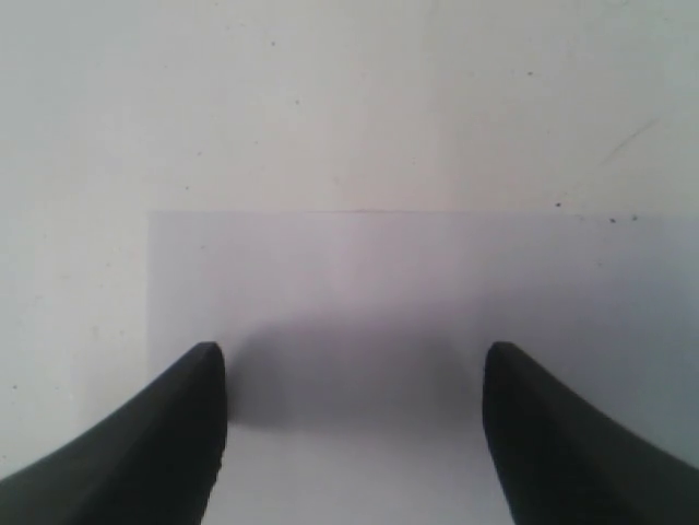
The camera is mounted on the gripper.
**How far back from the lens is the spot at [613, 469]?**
About 0.071 m

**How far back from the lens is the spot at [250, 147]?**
About 0.131 m

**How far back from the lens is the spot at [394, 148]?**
About 0.134 m

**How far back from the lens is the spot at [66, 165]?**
About 0.128 m

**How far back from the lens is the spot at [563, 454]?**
About 0.081 m

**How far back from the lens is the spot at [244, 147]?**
About 0.131 m

